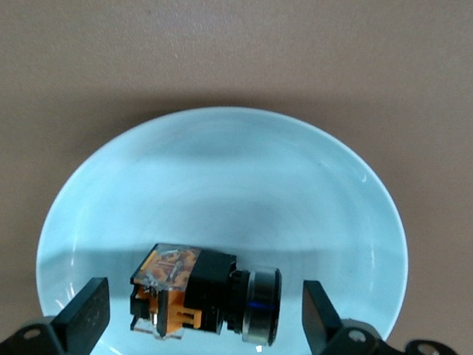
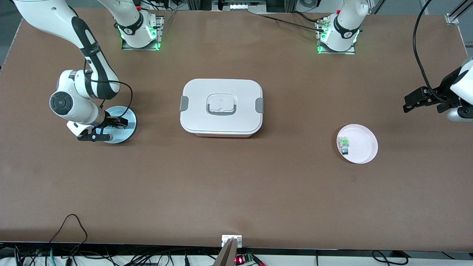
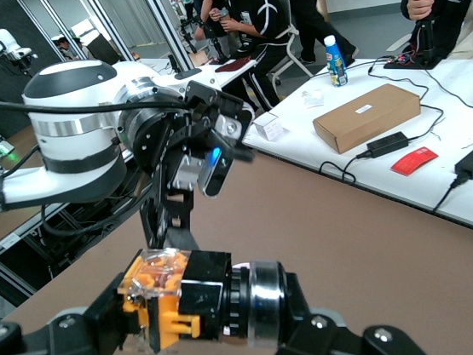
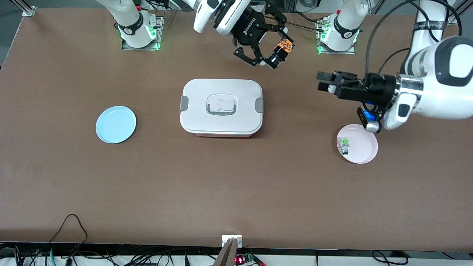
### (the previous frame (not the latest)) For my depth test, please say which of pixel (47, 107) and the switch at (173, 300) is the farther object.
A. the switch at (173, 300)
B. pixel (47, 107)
B.

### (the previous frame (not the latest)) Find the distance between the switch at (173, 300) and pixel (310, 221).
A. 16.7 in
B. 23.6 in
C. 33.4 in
C.

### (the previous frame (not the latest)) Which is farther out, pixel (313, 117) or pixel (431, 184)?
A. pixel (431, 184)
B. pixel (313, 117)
B.

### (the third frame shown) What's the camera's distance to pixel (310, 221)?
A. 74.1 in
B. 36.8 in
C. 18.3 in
B.

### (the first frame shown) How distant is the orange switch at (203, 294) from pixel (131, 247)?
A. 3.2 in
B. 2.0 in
B.

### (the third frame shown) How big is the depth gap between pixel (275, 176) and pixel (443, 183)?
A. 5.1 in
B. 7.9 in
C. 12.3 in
C.

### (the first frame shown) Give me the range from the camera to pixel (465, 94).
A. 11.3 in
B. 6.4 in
B.

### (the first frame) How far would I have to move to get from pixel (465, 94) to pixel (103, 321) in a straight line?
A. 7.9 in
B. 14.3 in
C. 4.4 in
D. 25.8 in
A.

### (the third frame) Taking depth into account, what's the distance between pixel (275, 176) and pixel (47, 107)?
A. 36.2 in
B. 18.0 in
A.

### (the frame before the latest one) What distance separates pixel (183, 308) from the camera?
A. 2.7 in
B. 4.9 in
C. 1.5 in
B.

